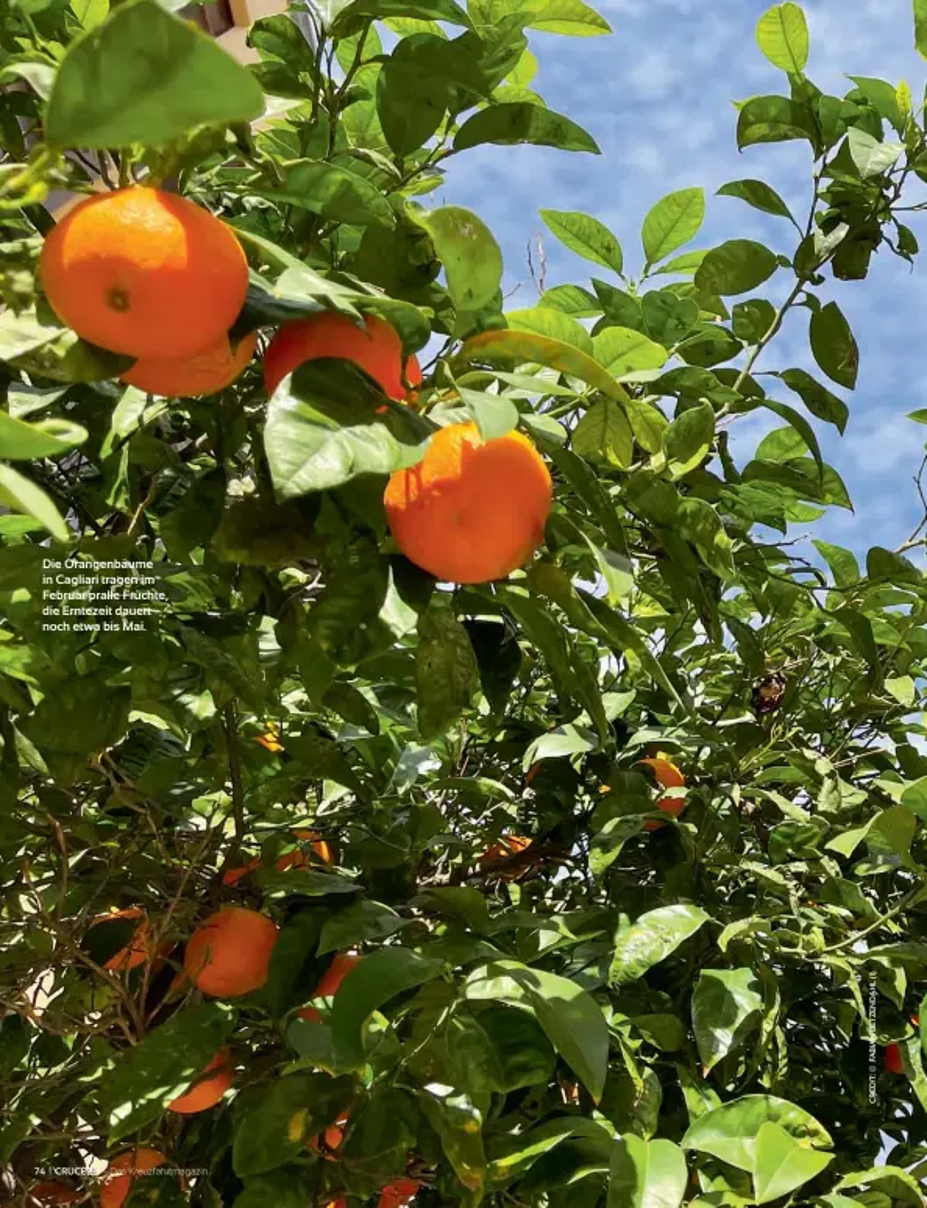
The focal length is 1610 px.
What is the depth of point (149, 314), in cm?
59.0
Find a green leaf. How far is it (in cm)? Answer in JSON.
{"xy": [537, 355], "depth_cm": 66.3}
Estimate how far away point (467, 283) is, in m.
0.675
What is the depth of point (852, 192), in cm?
97.8
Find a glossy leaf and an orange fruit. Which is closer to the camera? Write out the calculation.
Glossy leaf: pixel (746, 1126), depth ≈ 84.7 cm
Orange fruit: pixel (144, 273), depth ≈ 58.2 cm
Comparison: 58.2 < 84.7
Answer: orange fruit
